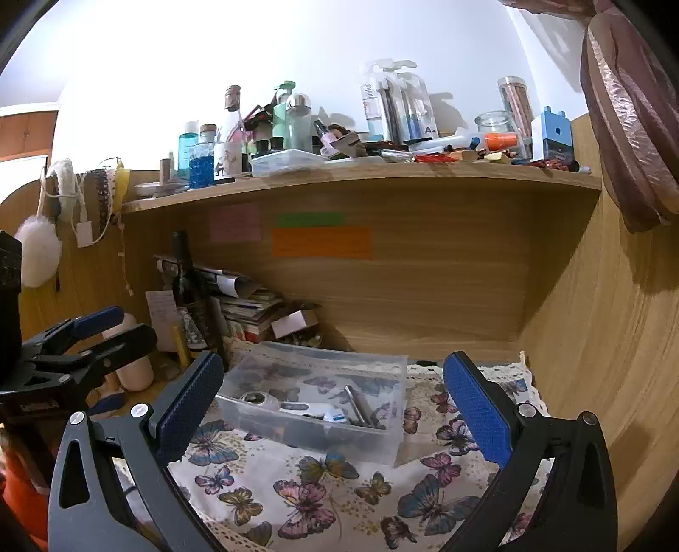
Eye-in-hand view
Q1. What distance separates the surface at (335, 477) from the camera? Report lengths in cm. Just the number.
A1. 25.4

Q2. The surface at (440, 197): more than 23 centimeters from the lens or not? True or false?
A2. true

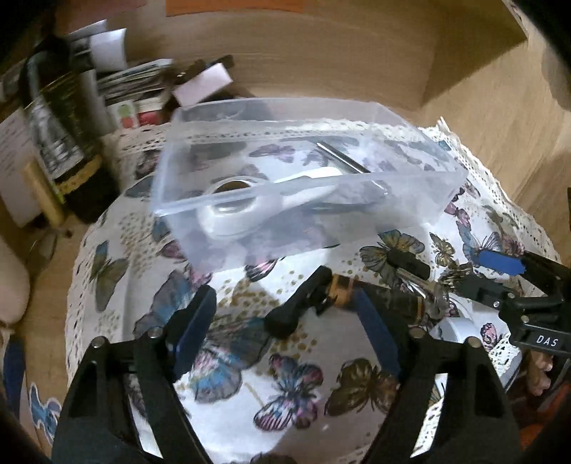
Q3. What distance separates the surface at (258, 313) from the camera? Report lengths in cm. Just the number.
A3. 13.7

Q4. The surface at (334, 53): more than 44 centimeters from the lens or not? True or false?
A4. false

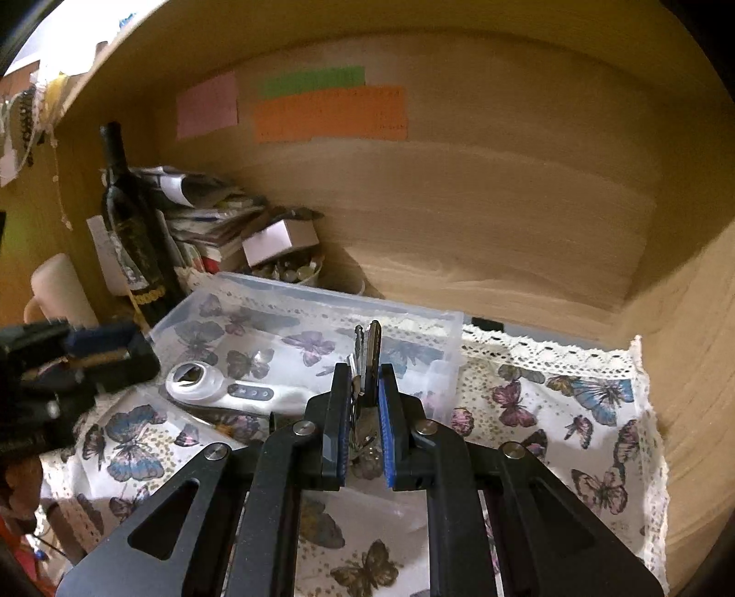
Q5. What distance separates the surface at (591, 374) from the camera? Report lengths in cm. Just the number.
A5. 22.7

Q6. The surface at (261, 364): more than 52 centimeters from the lens or not? True or false?
A6. false

